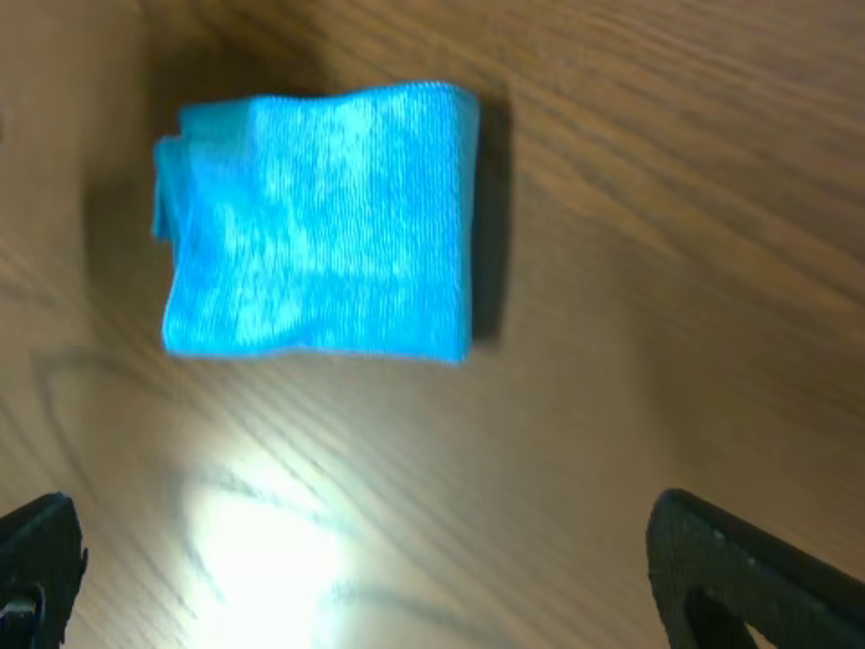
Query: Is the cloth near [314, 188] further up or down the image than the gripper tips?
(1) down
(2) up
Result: 2
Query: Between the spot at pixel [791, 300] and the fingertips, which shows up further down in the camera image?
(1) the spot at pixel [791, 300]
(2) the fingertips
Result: 2
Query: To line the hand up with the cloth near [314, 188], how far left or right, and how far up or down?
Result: left 19 mm / up 18 mm
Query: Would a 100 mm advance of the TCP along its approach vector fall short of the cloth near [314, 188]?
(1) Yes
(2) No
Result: 1
